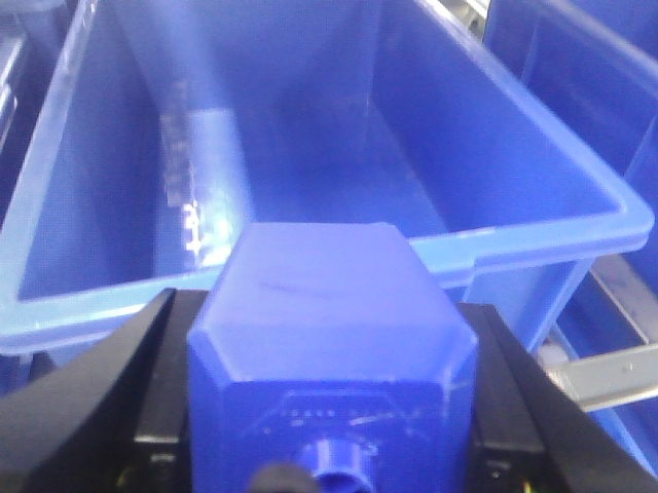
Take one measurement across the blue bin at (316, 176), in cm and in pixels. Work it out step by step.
Real span ~ 36.1 cm
Opposite edges: (21, 176), (615, 176)
Span in pixels = 615 - 21 = 594 px
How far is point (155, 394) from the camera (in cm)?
8.5
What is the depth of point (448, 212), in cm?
50.5
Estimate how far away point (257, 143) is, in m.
0.632
